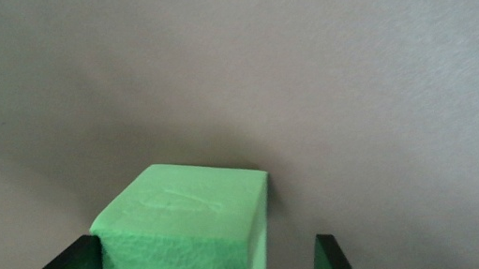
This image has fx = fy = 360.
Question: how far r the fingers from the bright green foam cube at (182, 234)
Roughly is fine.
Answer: 4 cm

